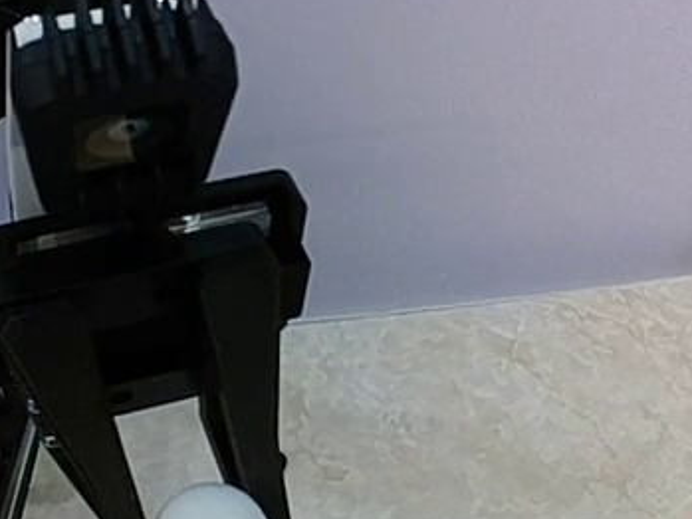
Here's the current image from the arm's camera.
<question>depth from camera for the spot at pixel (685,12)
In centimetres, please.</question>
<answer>about 56.8cm</answer>
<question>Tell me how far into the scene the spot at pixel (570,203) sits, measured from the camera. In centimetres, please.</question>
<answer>about 66.5cm</answer>
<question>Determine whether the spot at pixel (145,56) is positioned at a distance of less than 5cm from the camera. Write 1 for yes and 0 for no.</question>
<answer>0</answer>
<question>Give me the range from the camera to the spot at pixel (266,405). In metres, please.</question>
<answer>about 0.149m</answer>
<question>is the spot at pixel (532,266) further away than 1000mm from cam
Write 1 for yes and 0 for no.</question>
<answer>0</answer>
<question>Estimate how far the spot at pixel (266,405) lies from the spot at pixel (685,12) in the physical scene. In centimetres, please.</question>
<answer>about 60.6cm</answer>
